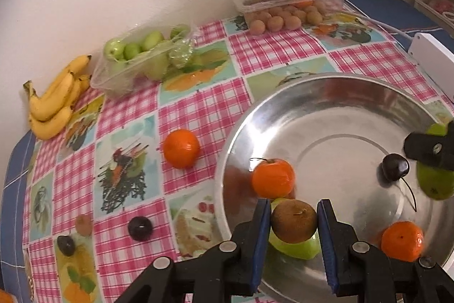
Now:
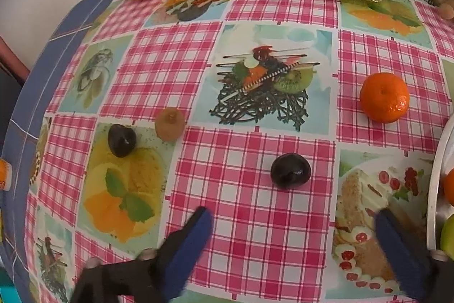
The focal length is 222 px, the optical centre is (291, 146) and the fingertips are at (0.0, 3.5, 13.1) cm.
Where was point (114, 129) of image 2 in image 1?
[59, 240]
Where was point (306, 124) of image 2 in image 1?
[146, 193]
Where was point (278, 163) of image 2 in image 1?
[129, 227]
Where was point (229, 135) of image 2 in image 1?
[112, 219]
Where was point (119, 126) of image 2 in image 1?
[62, 237]
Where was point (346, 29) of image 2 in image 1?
[163, 106]
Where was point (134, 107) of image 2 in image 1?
[68, 221]
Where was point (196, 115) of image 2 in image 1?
[96, 214]
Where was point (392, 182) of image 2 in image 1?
[210, 208]
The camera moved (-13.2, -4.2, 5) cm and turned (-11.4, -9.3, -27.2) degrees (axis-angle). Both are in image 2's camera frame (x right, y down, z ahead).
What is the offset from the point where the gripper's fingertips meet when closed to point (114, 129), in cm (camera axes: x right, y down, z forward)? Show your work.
Same point in image 1: (59, 240)
Lens distortion: too large to triangulate
Estimated depth ≈ 14.5 cm
Right of the camera ≈ -15.1 cm
Down from the camera ≈ -1.5 cm
From the fingertips = (right, down, depth) − fingertips = (-15.1, -1.5, 14.5) − (0.0, 3.5, 13.1) = (-15.1, -5.0, 1.4) cm
Between the fingers? no
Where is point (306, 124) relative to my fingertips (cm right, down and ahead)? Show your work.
Same point in image 1: (146, 193)
Lens distortion: too large to triangulate
Estimated depth ≈ 17.2 cm
Right of the camera = (x − centre x) × depth / focal length = (306 − 291) × 17.2 / 222 = 1.2 cm
Down from the camera = (y − centre y) × depth / focal length = (124 − 146) × 17.2 / 222 = -1.7 cm
From the fingertips = (right, down, depth) − fingertips = (1.2, -1.7, 17.2) − (0.0, 3.5, 13.1) = (1.2, -5.2, 4.1) cm
Between the fingers? no
